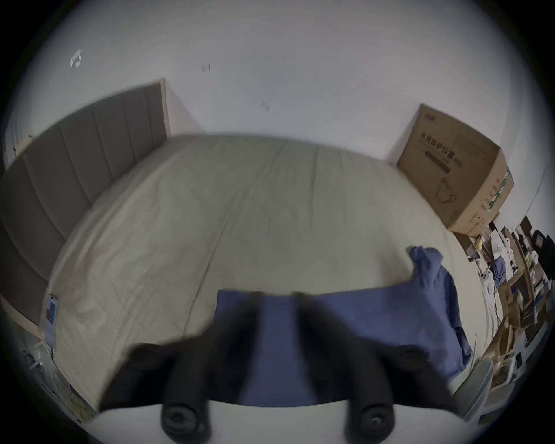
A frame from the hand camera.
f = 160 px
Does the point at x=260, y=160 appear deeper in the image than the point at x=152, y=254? yep
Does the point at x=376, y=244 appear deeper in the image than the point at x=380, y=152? nope
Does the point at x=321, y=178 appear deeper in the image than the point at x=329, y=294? yep
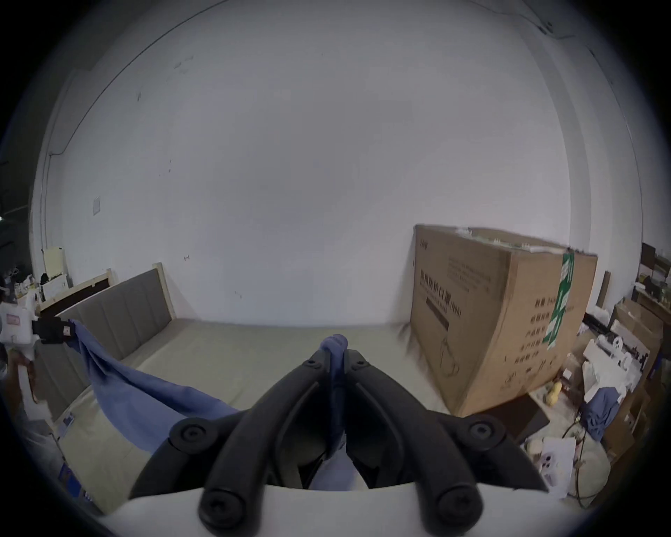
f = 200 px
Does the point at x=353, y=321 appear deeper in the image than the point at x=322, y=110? yep
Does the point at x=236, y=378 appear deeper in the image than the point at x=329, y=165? nope
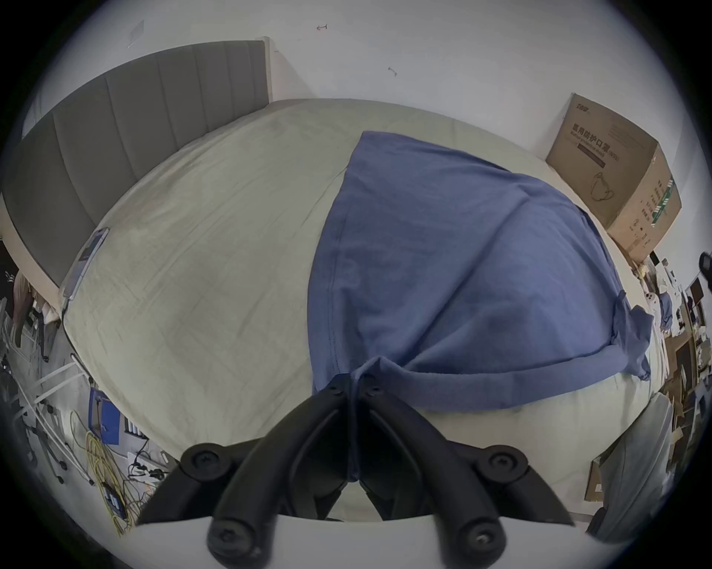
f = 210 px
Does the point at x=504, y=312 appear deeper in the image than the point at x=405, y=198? nope
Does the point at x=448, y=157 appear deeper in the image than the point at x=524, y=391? yep
